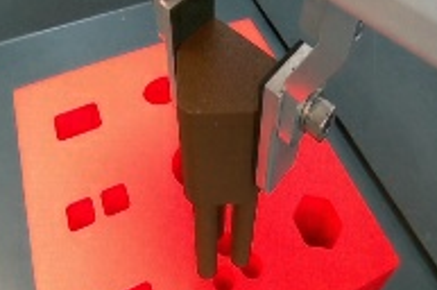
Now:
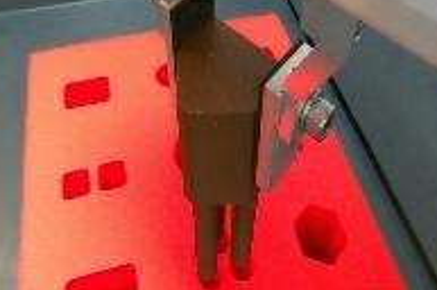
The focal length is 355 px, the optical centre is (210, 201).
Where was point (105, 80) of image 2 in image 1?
[94, 106]
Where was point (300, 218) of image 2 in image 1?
[297, 211]
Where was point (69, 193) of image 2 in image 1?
[74, 225]
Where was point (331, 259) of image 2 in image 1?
[329, 244]
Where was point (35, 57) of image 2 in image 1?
[19, 94]
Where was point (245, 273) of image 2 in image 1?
[253, 270]
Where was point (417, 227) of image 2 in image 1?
[398, 199]
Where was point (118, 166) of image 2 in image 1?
[120, 190]
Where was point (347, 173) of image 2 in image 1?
[334, 161]
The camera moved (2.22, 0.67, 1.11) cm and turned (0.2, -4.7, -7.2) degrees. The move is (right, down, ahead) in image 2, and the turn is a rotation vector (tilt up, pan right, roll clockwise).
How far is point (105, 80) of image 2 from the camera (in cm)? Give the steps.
Match in image 1: (94, 106)
Lens distortion: small, but non-square pixels can throw off triangulation
Depth by eye: about 29.5 cm
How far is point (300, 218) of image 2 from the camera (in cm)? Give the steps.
Match in image 1: (297, 211)
Lens distortion: small
Without the rotation = (297, 211) rotated by (-0.2, 4.7, 7.2) degrees = (326, 225)
Shift in x = 326 - 300 = 26 px
Pixels from centre = 326 - 210 = 116 px
Depth = (focal length * move right - pixels from centre * move ahead) / shift = (355 * 2.22 - 116 * 1.11) / 26 = (788.1 - 128.76) / 26 = 659.34 / 26 = 25.4 cm
